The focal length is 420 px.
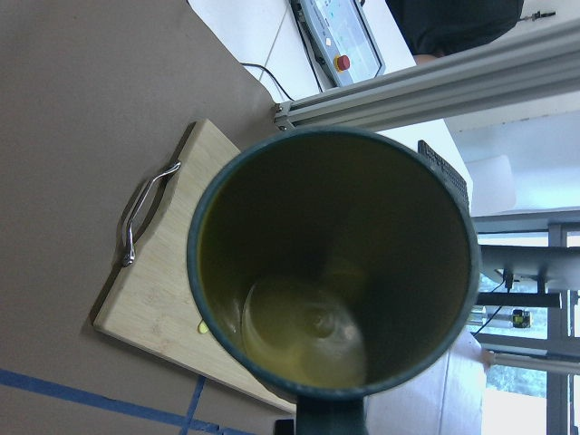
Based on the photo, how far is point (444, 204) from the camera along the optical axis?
0.387ft

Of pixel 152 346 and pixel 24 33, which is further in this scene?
pixel 152 346

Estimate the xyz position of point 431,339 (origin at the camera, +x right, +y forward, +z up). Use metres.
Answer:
(0.038, 0.112, -0.032)

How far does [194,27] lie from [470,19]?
1.277 metres

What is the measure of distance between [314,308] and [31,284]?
25.8cm

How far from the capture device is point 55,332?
1.104 feet

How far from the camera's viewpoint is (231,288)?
0.146 meters

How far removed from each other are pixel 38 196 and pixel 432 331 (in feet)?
1.067

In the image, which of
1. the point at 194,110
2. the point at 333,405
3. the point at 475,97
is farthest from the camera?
the point at 194,110

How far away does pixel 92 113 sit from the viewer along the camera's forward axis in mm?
371

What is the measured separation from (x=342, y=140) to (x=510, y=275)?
4.163ft

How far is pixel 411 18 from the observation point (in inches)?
57.06

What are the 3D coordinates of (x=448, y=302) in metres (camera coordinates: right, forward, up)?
(0.043, 0.116, -0.023)

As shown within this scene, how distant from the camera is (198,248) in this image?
10.3 centimetres

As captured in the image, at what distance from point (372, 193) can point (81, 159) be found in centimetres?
30.9

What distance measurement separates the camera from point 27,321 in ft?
1.053

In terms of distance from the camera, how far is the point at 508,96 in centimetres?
41.7

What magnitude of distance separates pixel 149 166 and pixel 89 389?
0.207m

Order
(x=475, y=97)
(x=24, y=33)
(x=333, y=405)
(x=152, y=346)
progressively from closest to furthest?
(x=333, y=405) → (x=24, y=33) → (x=152, y=346) → (x=475, y=97)

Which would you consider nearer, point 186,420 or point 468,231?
point 468,231

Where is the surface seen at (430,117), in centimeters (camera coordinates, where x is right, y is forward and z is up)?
(16.0, 48.0, 11.7)

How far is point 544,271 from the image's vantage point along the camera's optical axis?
1120 mm
